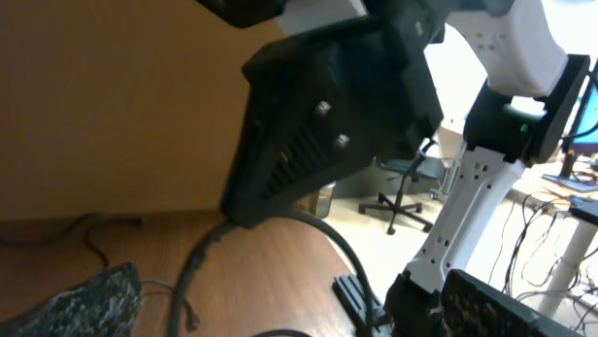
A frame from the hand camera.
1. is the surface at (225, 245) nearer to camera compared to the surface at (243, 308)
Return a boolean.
false
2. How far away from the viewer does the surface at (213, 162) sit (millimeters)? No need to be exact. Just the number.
821
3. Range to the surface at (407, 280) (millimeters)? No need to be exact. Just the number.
427
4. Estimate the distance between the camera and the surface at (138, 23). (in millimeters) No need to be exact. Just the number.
652
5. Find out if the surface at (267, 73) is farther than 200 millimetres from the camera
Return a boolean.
false
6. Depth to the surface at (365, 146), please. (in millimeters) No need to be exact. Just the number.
155
